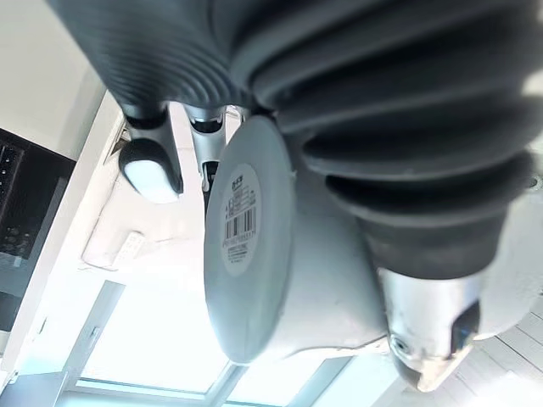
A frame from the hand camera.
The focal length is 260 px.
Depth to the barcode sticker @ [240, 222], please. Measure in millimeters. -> 97 millimeters
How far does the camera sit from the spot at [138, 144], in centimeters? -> 11.5 centimeters
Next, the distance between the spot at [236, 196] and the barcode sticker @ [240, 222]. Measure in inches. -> 0.5 inches
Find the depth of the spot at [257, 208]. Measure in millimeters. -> 85 millimeters
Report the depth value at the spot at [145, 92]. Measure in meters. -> 0.087 meters
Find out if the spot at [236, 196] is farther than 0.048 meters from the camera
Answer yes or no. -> yes
